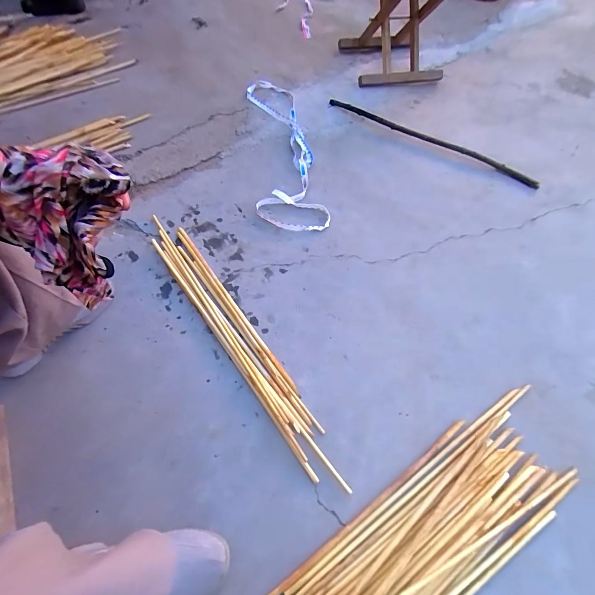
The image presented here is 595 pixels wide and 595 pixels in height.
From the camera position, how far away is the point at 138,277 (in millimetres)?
678

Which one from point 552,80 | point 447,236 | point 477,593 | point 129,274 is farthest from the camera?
point 552,80

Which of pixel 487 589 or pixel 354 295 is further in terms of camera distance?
pixel 354 295

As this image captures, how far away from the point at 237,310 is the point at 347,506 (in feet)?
1.318

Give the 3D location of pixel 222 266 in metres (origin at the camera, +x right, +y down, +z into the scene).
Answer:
(-0.172, -0.071, 0.705)

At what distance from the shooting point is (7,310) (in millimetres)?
454

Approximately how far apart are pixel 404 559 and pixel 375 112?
1105 mm

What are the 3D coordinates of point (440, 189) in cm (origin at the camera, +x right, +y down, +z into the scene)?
(38.4, -29.2, 82.5)

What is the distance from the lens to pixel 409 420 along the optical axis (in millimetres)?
564

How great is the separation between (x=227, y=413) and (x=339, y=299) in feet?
1.067

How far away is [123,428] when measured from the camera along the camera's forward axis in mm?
546

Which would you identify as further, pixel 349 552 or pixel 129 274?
pixel 129 274

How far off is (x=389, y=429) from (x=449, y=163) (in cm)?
73.5

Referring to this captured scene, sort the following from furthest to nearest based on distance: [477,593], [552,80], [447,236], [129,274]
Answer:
[552,80] > [447,236] > [129,274] > [477,593]

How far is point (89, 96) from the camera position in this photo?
98.3 centimetres

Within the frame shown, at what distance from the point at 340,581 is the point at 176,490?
284mm

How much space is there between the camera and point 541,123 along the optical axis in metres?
0.968

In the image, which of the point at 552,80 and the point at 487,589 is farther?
the point at 552,80

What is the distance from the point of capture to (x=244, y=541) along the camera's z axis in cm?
47.7

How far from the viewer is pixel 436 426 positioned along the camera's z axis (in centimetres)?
55.7

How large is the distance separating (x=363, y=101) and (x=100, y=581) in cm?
117.6

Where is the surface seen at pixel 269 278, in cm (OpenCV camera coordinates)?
(-6.3, -4.4, 70.0)

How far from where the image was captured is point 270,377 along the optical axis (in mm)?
585
